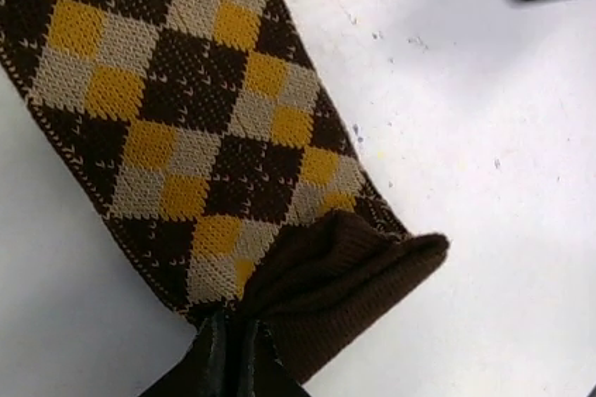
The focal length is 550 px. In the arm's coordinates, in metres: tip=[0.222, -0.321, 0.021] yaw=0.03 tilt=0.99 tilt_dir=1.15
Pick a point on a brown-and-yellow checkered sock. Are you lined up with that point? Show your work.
Brown-and-yellow checkered sock: at (147, 42)
Spot straight below the gripper: (219, 325)
Gap right in the picture ≈ -0.028 m
Gap up in the picture ≈ 0.071 m
Picture right, in the arm's axes = (cos(yaw), sin(yaw)) = (cos(0.03), sin(0.03)) = (1.000, 0.030)
Picture up, in the arm's axes = (-sin(yaw), cos(yaw)) = (-0.030, 1.000)
Move = gap right · picture right + gap up · picture up = -0.028 · (1.000, 0.030) + 0.071 · (-0.030, 1.000) = (-0.030, 0.070) m
Target = tip + move = (0.222, -0.321) + (-0.030, 0.070) = (0.192, -0.251) m
Distance to move = √((-0.030)² + 0.070²) = 0.076 m
Lined up (within 0.02 m)? 0.076 ≥ 0.02, so no
